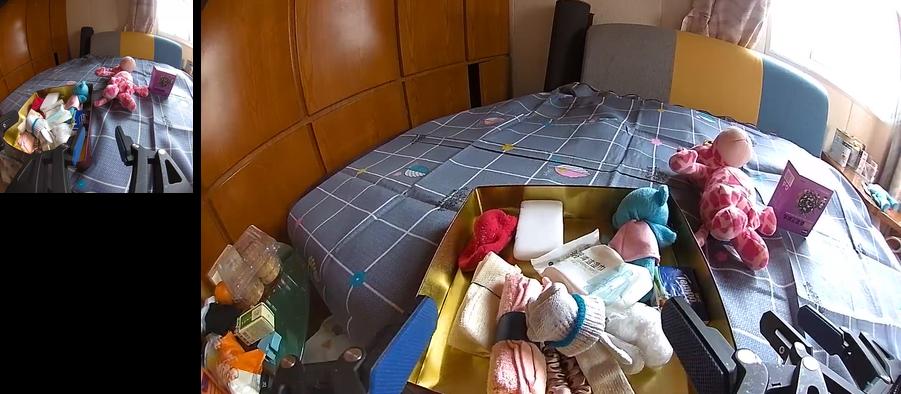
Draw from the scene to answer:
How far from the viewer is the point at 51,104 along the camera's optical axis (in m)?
0.298

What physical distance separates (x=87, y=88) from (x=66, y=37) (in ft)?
4.532

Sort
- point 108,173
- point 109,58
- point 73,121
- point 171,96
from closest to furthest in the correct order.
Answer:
point 108,173
point 73,121
point 171,96
point 109,58

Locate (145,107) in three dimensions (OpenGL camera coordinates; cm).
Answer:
(16.7, -3.5, -28.2)

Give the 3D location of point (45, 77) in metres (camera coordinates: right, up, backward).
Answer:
(-0.404, 0.154, -0.629)

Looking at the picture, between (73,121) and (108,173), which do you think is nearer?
(108,173)

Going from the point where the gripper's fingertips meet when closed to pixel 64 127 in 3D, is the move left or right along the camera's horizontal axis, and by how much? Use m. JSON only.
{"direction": "left", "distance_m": 0.082}

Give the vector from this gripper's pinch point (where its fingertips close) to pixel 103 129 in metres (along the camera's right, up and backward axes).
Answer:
(0.013, -0.036, -0.094)

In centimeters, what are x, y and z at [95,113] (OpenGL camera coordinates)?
(-0.4, -5.2, -27.5)

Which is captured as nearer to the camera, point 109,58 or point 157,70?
point 157,70

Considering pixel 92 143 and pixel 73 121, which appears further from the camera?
pixel 73 121

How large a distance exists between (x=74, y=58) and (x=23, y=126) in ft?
4.723

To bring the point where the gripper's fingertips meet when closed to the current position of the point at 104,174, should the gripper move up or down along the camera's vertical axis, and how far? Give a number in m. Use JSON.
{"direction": "down", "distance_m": 0.103}

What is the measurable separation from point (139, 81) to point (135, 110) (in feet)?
0.756

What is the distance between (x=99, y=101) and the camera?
298 millimetres

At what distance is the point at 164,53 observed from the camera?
683 mm

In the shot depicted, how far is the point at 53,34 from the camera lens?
94.8cm

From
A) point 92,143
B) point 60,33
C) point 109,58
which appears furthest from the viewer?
point 60,33

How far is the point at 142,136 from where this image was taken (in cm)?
19.4

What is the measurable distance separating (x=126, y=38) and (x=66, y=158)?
3.533 feet

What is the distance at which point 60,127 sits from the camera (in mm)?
196

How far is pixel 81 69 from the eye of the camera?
0.642 metres

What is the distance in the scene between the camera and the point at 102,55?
0.983 m

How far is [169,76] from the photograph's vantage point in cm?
27.4

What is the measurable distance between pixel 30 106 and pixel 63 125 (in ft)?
0.741

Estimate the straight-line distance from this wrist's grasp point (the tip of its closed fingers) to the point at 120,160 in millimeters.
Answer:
98

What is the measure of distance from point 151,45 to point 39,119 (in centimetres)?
107.7
